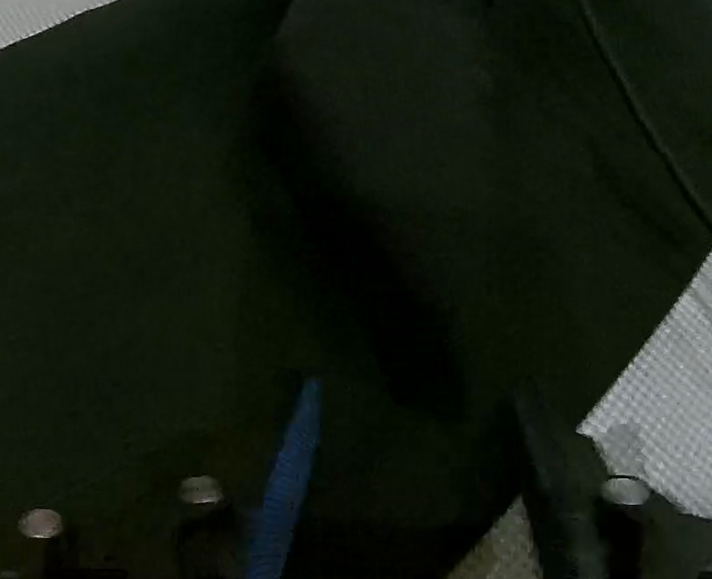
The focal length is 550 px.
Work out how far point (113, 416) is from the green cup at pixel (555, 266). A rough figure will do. This photo doesn't show any green cup.
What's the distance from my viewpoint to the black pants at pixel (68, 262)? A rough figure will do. It's 0.13m away.
